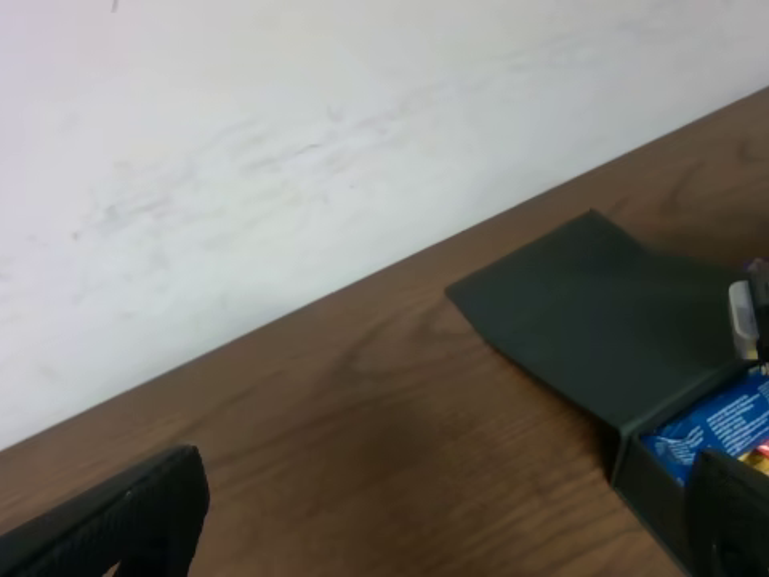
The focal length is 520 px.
[request] Please tell me the depth of the blue packet as seen from the camera. Measure in millimeters. A rough figure will do. Number only.
[reply] 354
[request] Sideways adjustment for the blue packet? Measure in millimeters. A rough figure will do. Number only. Count right as positive.
[reply] +212
